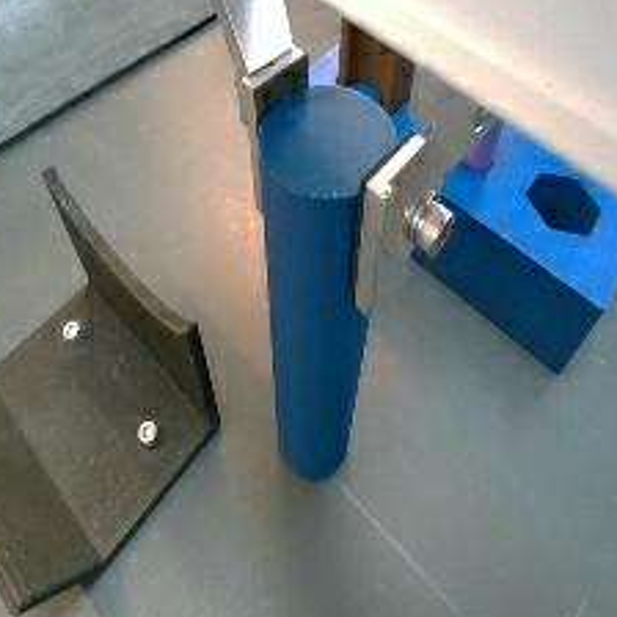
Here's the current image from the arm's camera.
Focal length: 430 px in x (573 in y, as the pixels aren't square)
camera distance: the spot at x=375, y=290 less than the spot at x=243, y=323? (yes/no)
Yes
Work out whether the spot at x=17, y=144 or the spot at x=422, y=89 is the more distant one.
spot at x=17, y=144
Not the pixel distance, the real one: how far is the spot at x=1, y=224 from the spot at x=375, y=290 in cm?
30.9
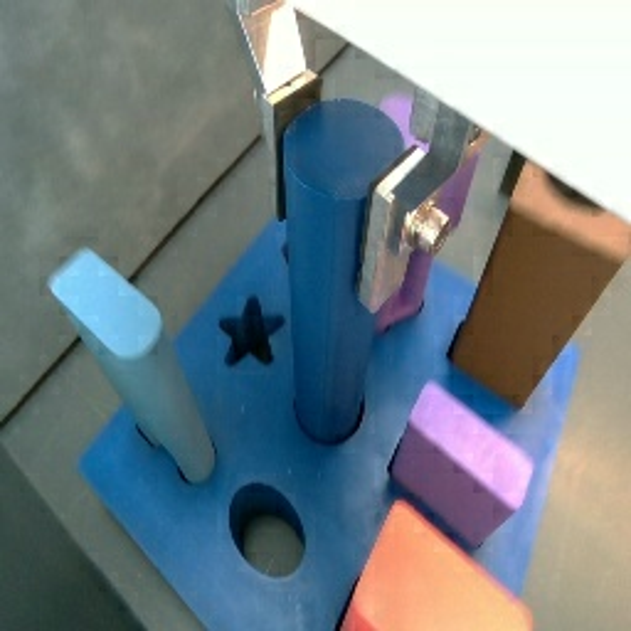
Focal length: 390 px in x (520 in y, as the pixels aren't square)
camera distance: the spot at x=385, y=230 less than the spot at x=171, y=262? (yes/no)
Yes
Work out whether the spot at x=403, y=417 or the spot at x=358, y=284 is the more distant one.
spot at x=403, y=417
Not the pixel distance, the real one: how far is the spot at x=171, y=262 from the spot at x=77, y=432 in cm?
13.7
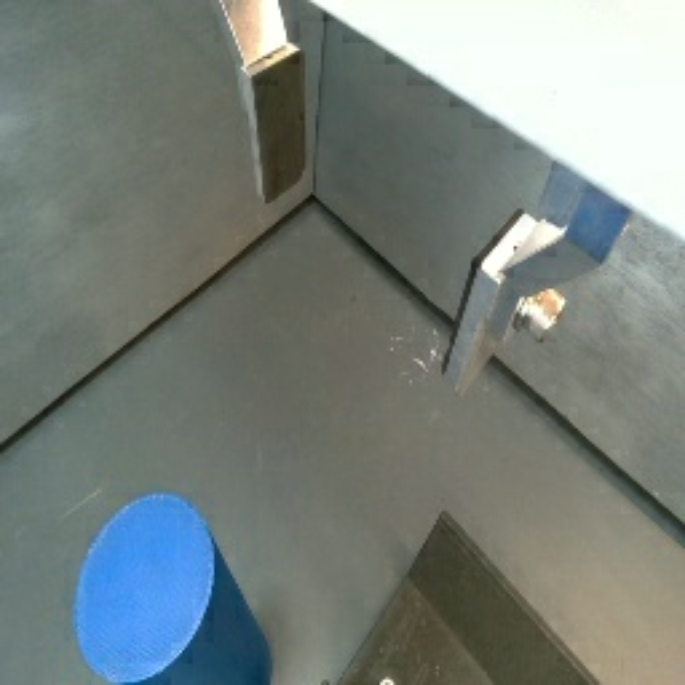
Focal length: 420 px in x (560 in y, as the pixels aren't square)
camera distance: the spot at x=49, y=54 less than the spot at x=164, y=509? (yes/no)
No
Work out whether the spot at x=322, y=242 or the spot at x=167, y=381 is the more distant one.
spot at x=322, y=242
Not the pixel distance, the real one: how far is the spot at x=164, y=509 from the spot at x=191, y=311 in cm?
24.9
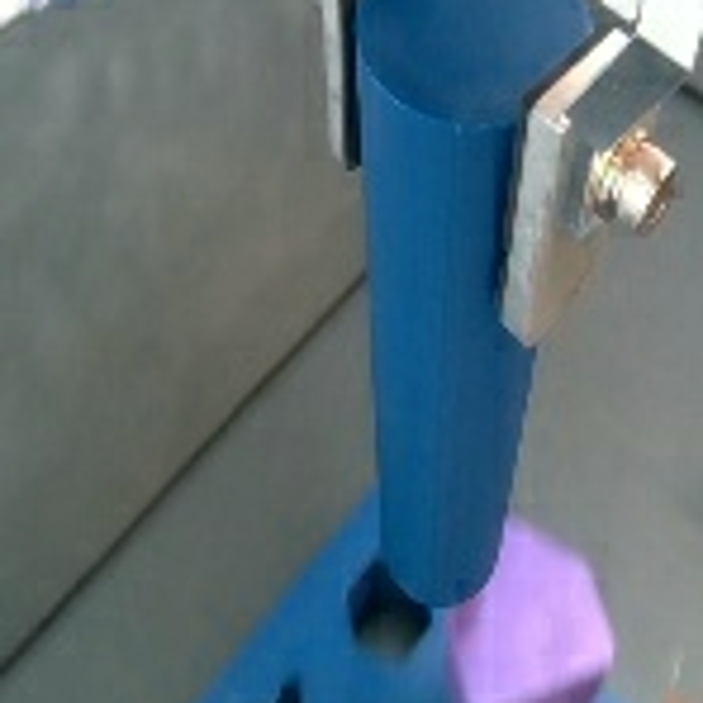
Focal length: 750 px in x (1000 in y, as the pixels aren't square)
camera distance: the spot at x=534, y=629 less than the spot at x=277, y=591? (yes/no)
Yes
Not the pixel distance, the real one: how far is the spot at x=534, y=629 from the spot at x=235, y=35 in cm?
33.9
